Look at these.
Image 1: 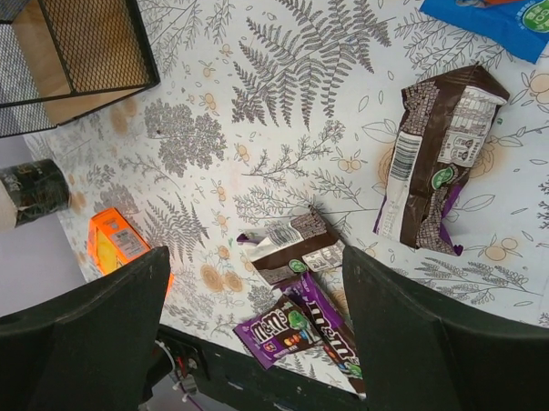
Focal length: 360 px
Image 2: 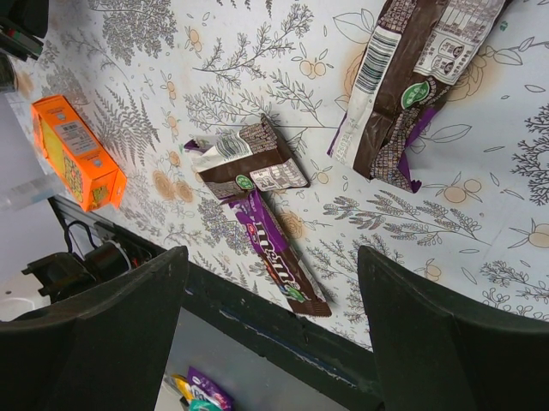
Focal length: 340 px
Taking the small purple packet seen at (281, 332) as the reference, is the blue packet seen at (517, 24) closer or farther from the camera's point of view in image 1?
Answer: closer
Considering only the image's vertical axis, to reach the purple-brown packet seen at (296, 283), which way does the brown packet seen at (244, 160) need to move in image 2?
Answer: down
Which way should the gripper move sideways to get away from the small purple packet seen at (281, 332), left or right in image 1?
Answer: left
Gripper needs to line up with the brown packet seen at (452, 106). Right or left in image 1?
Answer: right
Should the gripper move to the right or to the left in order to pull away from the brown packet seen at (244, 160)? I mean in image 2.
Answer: right
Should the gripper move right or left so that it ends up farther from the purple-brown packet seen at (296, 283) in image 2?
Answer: left
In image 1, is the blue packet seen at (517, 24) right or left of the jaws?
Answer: right
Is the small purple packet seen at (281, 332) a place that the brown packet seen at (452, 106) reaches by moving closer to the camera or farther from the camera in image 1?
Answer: farther
